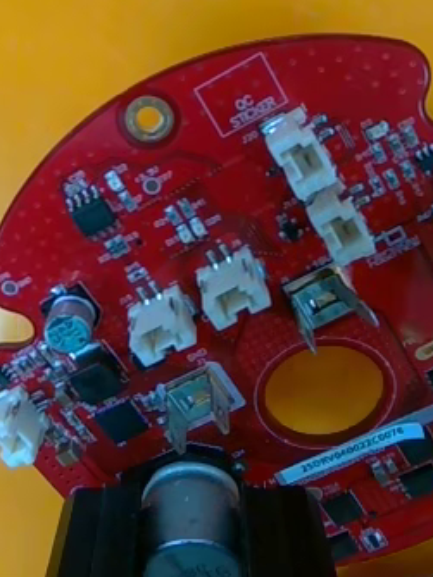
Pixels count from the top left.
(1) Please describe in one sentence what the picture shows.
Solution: The picture shows a red circuit board with white connectors, metal terminals and other electronic components against a yellow-orange background, with dark gripper parts at the bottom edge.
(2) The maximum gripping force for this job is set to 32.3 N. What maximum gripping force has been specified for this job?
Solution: 32.3 N
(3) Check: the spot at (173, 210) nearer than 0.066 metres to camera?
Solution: no
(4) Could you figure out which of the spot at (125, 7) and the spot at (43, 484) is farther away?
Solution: spot at (43, 484)
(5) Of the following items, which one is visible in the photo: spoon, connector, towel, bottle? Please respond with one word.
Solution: Connector
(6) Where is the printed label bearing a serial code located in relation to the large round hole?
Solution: The label is below the large round hole, on the surface of the board.
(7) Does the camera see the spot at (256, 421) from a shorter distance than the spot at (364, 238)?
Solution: no
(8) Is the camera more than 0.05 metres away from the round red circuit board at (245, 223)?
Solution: yes
